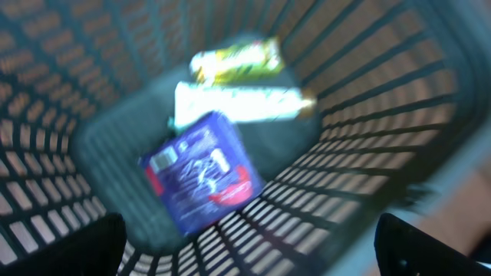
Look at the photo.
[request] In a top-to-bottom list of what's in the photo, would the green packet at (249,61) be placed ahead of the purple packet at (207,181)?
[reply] yes
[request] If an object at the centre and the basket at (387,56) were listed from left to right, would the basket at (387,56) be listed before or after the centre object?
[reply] after
